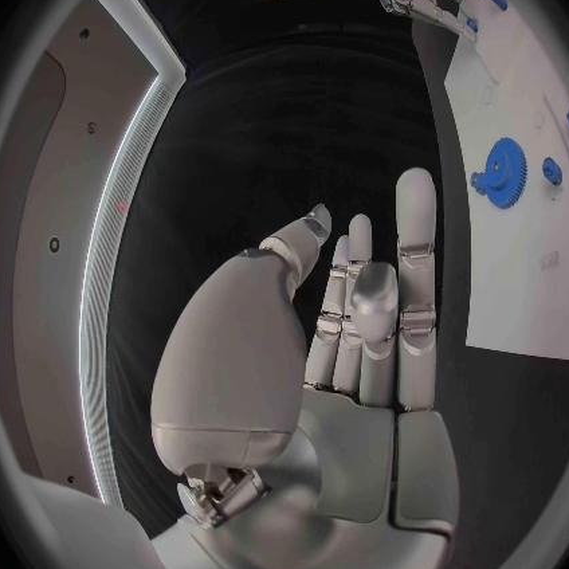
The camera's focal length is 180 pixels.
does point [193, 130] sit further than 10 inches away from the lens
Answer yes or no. Yes.
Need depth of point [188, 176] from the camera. Approximately 32.5 inches.
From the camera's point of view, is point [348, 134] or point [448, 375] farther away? I'd go with point [348, 134].
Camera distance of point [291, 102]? The depth is 27.2 inches.
